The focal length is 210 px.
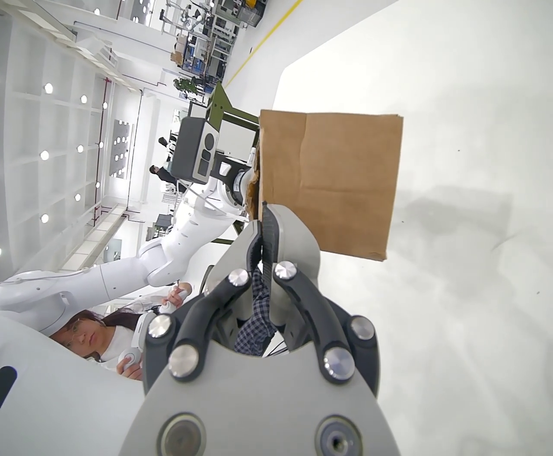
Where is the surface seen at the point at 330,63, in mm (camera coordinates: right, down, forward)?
(124, -324, 418)

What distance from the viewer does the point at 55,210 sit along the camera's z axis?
4.445 metres

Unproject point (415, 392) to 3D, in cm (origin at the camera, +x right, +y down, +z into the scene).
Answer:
(15.9, 19.3, 20.7)

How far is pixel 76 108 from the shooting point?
455.3 centimetres

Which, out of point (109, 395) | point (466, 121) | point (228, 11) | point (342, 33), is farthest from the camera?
point (228, 11)

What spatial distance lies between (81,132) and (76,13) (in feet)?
8.490

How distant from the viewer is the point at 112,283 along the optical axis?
0.451 metres

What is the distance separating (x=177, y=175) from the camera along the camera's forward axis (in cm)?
21.6

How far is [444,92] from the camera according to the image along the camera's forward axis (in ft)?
0.714

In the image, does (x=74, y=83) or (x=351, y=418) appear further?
(x=74, y=83)

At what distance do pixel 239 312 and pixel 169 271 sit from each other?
0.465m

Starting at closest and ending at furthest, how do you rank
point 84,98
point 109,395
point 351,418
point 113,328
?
point 351,418 → point 109,395 → point 113,328 → point 84,98

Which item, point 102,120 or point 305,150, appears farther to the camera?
point 102,120

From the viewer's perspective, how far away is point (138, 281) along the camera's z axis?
0.479 meters

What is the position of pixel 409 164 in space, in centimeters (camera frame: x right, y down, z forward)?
(17.2, -6.6, 24.9)

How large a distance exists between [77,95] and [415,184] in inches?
275.42

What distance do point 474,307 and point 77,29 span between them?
6340 mm

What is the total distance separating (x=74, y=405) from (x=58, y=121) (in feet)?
20.760

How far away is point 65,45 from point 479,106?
259.57 inches

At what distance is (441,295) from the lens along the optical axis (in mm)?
200

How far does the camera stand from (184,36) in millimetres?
4153

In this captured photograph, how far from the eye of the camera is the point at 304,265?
9.3cm
